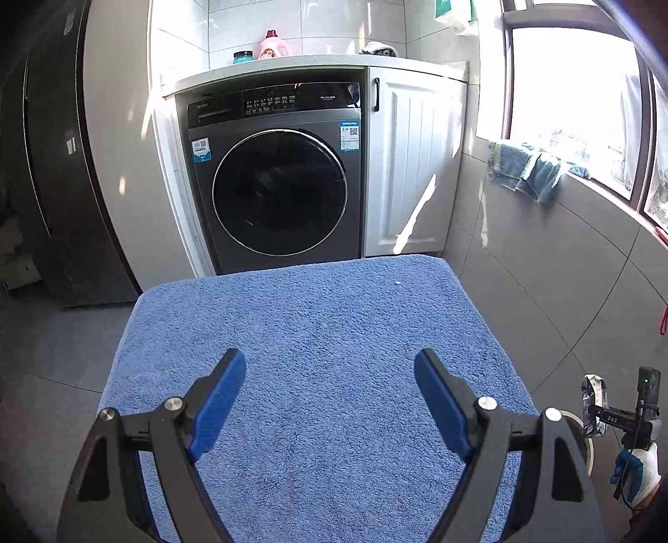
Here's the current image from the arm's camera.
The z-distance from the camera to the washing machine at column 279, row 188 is 82 cm.
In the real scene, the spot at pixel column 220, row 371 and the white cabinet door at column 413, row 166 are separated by 99 cm, point to point.
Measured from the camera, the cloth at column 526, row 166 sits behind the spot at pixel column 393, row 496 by 34 cm.
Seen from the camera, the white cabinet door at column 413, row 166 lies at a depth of 88 cm.
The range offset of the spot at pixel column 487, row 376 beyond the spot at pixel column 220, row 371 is 18 cm.
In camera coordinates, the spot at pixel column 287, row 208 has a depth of 88 cm.
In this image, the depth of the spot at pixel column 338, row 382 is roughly 28 cm.
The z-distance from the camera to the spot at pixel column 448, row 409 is 7 cm.
